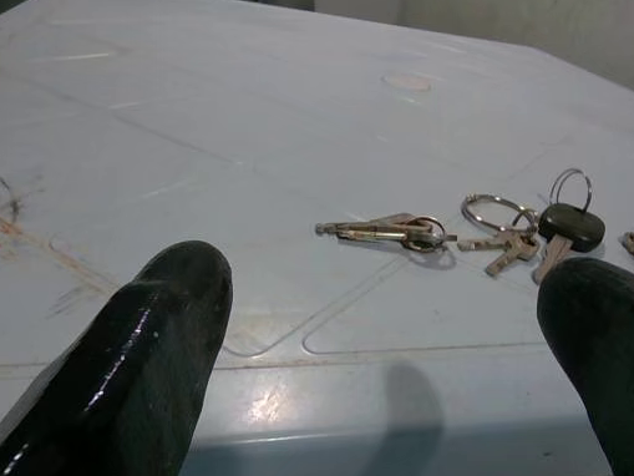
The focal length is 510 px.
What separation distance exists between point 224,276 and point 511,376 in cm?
13.4

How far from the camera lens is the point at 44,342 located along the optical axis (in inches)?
6.80

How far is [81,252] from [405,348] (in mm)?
137

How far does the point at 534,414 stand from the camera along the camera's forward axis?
175mm

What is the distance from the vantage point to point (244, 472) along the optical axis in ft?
0.51

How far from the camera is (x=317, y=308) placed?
20.5 centimetres

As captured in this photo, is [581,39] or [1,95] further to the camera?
[581,39]

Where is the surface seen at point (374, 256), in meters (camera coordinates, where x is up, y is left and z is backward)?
(-0.009, -0.028, -0.241)

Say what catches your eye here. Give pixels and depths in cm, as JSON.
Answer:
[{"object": "black-headed key", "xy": [571, 228], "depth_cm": 27.2}]

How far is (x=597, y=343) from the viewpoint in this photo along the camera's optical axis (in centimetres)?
8.2

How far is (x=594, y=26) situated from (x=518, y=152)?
70.8 cm

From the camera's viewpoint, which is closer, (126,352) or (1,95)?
(126,352)

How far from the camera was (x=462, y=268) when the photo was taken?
24.3cm

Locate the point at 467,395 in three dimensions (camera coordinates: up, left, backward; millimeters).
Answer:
(-56, -54, -178)

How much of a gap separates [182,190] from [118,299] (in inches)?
7.86

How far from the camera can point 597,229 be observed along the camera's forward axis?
27.4 cm

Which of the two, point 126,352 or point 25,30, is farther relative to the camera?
point 25,30

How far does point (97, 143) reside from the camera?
0.986 ft
